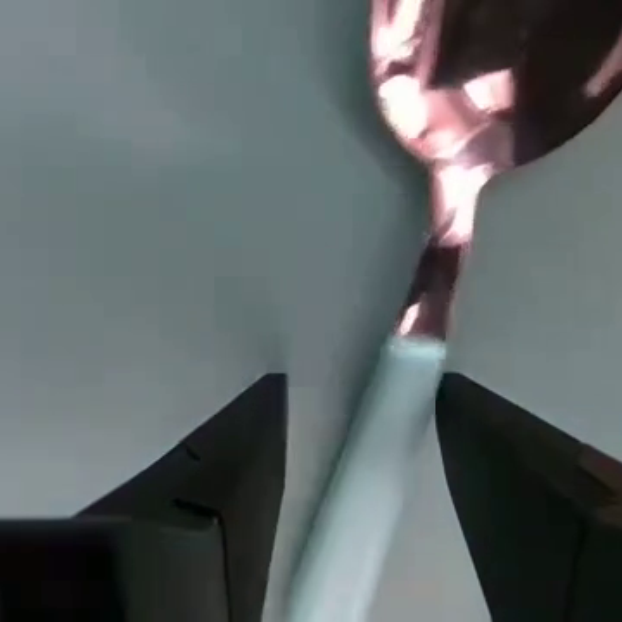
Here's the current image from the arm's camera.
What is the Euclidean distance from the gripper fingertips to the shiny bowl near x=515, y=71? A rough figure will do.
0.06 meters
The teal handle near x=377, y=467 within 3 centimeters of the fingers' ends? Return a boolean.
true
